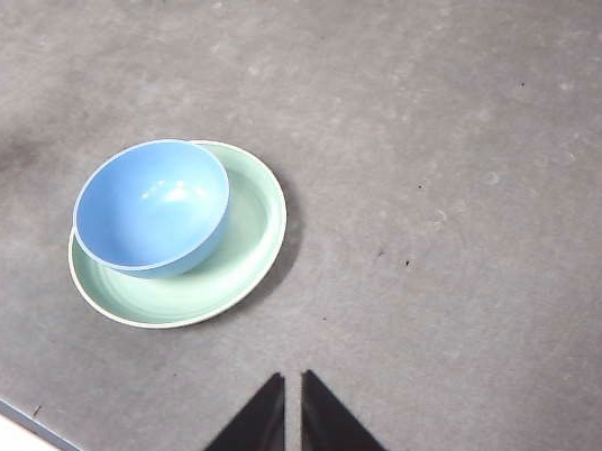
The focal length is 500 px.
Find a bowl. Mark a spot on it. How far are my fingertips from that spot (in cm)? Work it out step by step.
Where the fingertips would meet: at (294, 389), depth ≈ 12.3 cm
Bowl: at (151, 208), depth ≈ 47.5 cm
Ahead = object depth − fingertip depth = 47.5 − 12.3 = 35.2 cm
Right of the fingertips ≈ -13.2 cm
Down from the fingertips ≈ -8.6 cm
Total distance = √(ahead² + right² + down²) = √(35.2² + (-13.2)² + (-8.6)²) = 38.6 cm
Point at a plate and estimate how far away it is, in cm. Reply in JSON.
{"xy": [188, 297], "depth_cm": 43.7}
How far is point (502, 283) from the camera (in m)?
0.416
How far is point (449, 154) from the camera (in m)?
0.485
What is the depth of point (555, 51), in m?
0.532
